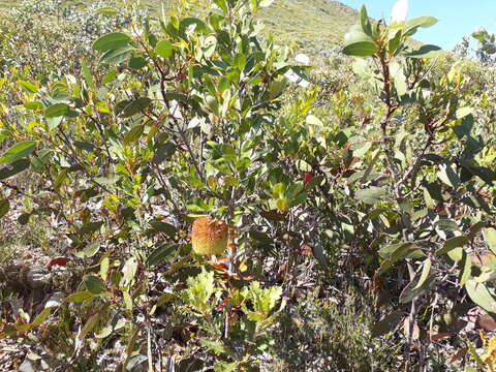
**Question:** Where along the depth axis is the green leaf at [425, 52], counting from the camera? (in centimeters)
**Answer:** 89.2 centimeters.

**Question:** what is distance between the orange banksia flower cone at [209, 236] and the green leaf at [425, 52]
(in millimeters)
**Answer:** 591 millimeters.

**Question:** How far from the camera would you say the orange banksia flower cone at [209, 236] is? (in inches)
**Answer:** 38.0 inches.

